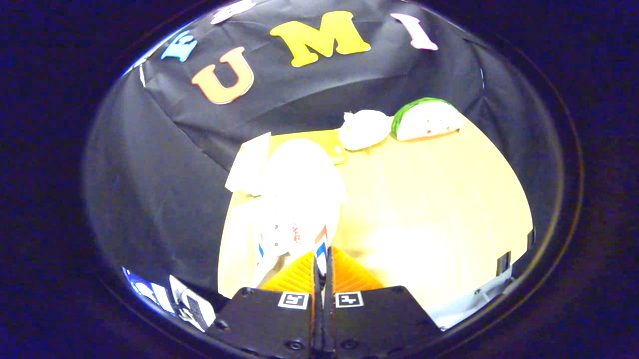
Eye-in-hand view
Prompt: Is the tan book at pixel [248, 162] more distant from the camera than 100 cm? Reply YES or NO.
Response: NO

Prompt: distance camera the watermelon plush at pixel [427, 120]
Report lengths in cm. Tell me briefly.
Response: Roughly 41.4 cm from the viewpoint.

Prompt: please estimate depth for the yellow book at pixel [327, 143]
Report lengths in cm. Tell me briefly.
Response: That's 56.8 cm.

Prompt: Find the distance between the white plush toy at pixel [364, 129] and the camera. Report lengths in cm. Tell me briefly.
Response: It's 49.1 cm away.

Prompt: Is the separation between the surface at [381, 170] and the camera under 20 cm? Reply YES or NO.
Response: NO

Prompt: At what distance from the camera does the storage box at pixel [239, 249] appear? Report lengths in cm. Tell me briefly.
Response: Looks like 32.5 cm.

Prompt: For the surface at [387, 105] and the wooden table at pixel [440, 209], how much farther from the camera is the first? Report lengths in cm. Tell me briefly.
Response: The surface at [387, 105] is 32.4 cm farther back.

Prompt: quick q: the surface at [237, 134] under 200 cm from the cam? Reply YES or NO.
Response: YES

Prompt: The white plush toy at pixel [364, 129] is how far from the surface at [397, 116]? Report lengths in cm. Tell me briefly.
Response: Around 15.7 cm.

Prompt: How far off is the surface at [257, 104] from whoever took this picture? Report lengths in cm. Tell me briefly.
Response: Approximately 64.2 cm.

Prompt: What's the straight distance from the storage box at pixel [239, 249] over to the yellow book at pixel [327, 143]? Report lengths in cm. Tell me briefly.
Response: Best guess: 48.4 cm.

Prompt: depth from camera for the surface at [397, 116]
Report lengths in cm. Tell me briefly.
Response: Depth: 50.1 cm.

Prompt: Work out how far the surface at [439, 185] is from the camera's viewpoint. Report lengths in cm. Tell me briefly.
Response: The camera is 37.4 cm from the surface at [439, 185].

